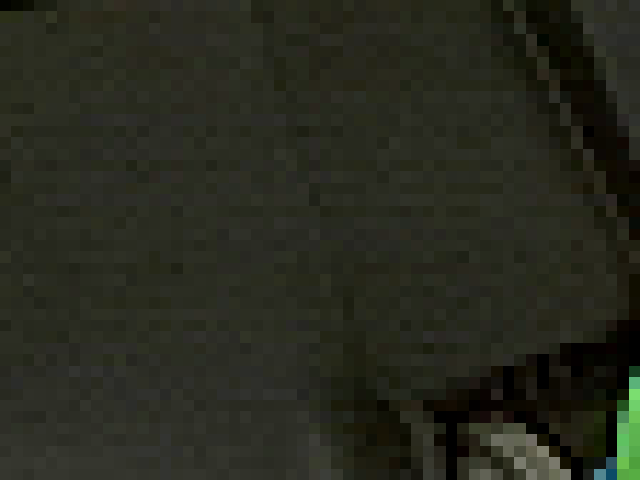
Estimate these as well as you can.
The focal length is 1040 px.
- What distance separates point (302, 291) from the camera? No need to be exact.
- Approximately 465 millimeters
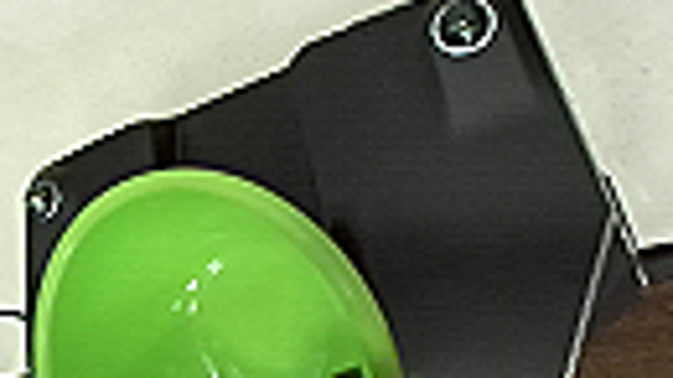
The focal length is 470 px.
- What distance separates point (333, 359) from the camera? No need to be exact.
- Approximately 160 millimeters
